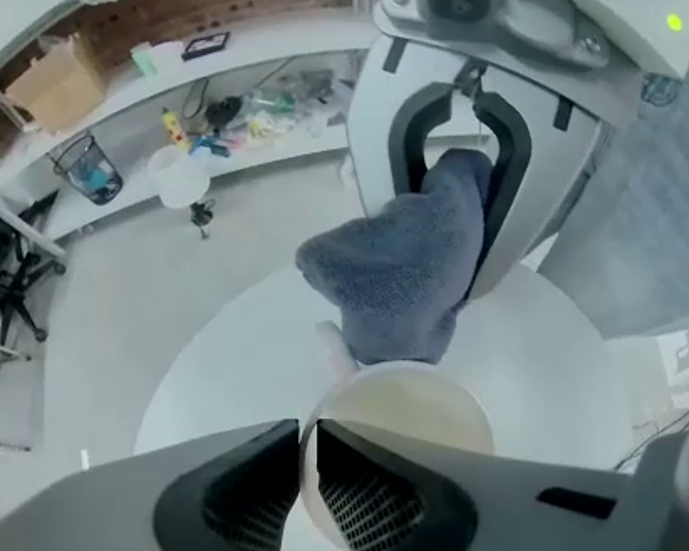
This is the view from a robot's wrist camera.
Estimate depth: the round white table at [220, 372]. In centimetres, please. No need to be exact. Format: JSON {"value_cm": 16}
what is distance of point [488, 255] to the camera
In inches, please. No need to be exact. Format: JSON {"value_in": 4}
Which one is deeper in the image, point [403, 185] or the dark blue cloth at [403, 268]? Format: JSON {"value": "point [403, 185]"}
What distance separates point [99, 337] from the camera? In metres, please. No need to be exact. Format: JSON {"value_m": 0.76}
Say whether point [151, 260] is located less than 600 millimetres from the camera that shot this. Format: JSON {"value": false}
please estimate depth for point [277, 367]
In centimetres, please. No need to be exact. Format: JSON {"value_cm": 17}
